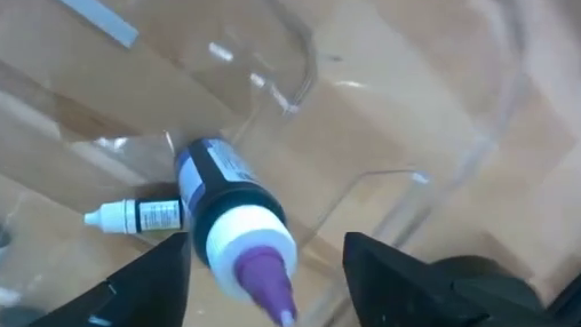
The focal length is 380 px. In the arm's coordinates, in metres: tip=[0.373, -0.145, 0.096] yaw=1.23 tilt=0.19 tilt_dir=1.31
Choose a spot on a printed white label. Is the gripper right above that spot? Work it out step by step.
Printed white label: at (159, 214)
Spot straight below the gripper: (277, 254)
Offset right in the picture ≈ -0.035 m
Offset up in the picture ≈ -0.020 m (as if seen from straight overhead; perspective puts the point's pixel above the landing spot)
Picture right, in the arm's axes = (cos(yaw), sin(yaw)) = (cos(1.23), sin(1.23)) = (0.334, 0.942)
Picture up, in the arm's axes = (-sin(yaw), cos(yaw)) = (-0.942, 0.334)
Move = offset right × picture right + offset up × picture up = -0.035 × (0.334, 0.942) + (-0.020) × (-0.942, 0.334) = (0.007, -0.040) m
New position = tip + move = (0.373, -0.145) + (0.007, -0.040) = (0.380, -0.185) m
Distance to move = √(0.007² + (-0.040)²) = 0.041 m
Lined up (within 0.02 m)? 0.041 ≥ 0.02, so no
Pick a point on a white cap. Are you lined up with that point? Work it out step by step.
White cap: at (113, 218)
Spot straight below the gripper: (277, 254)
Offset right in the picture ≈ -0.057 m
Offset up in the picture ≈ -0.020 m (as if seen from straight overhead; perspective puts the point's pixel above the landing spot)
Picture right, in the arm's axes = (cos(yaw), sin(yaw)) = (cos(1.23), sin(1.23)) = (0.334, 0.942)
Picture up, in the arm's axes = (-sin(yaw), cos(yaw)) = (-0.942, 0.334)
Move = offset right × picture right + offset up × picture up = -0.057 × (0.334, 0.942) + (-0.020) × (-0.942, 0.334) = (0.000, -0.060) m
New position = tip + move = (0.373, -0.145) + (0.000, -0.060) = (0.373, -0.205) m
Distance to move = √(0.000² + (-0.060)²) = 0.060 m
Lined up (within 0.02 m)? 0.060 ≥ 0.02, so no
